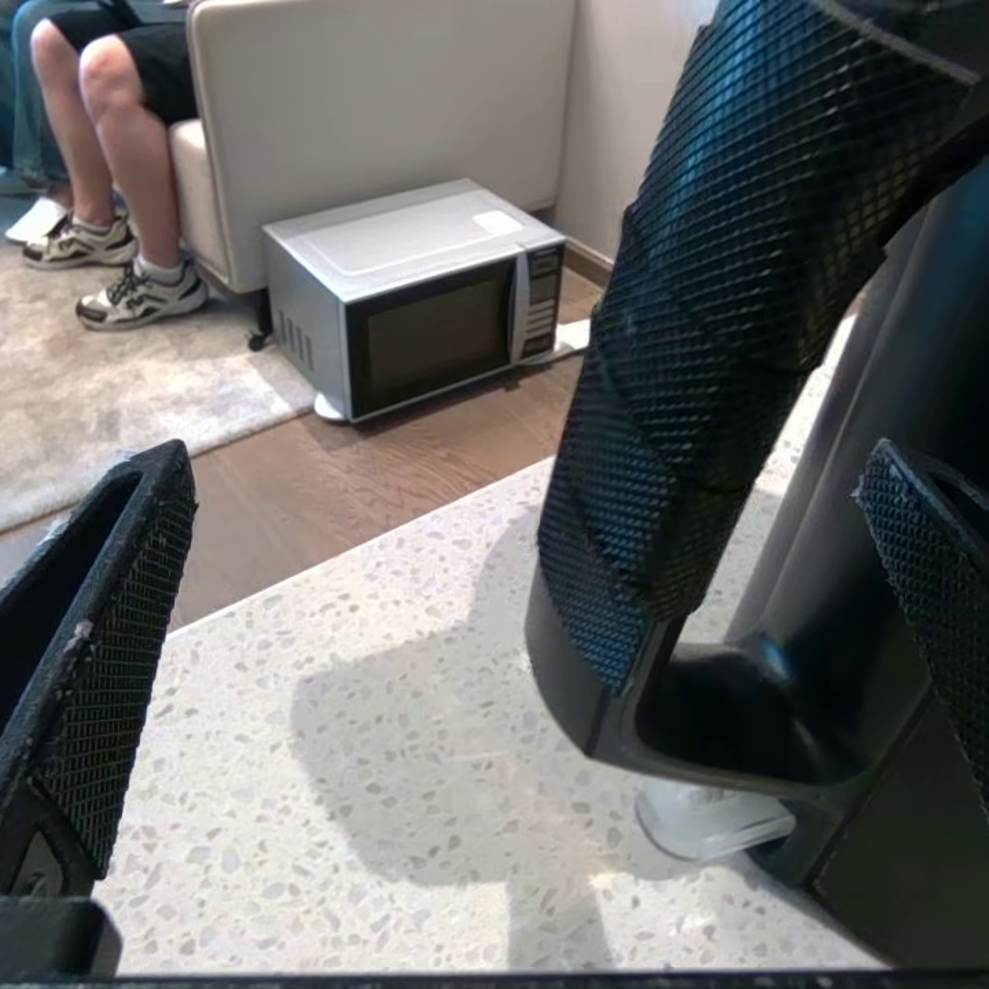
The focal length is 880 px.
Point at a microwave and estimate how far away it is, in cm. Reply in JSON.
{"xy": [412, 272], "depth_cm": 151.3}
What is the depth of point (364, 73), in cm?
165.0
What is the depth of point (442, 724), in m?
0.218
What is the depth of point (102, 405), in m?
1.654
